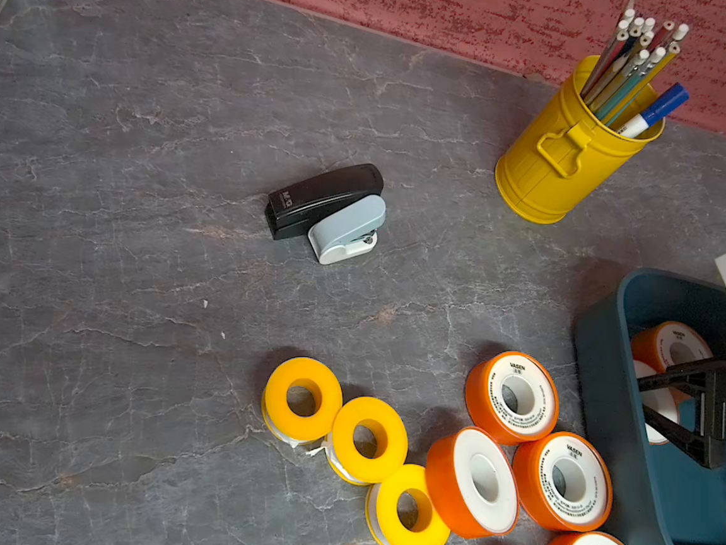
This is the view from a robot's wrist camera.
For it to be horizontally centred in the picture, the yellow pen bucket near (566, 155) would have to travel to the left.
Sliding the labelled roll near (469, 475) over to the yellow pen bucket near (566, 155) would move it in the image in this vertical direction: up.
The answer for where the orange sealing tape roll near (511, 389) is vertically in the image relative to the yellow pen bucket near (566, 155) is down.
